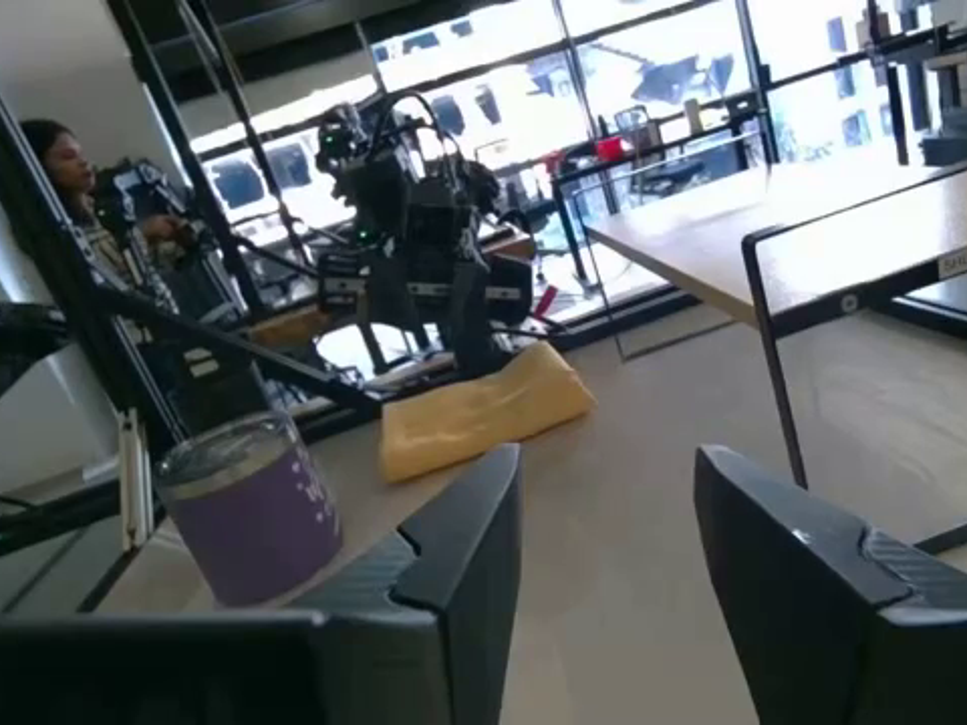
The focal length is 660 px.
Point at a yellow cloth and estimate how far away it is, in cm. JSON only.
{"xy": [478, 413], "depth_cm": 61.3}
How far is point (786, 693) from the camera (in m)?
0.08
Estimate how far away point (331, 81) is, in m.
4.26
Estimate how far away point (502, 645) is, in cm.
8.5
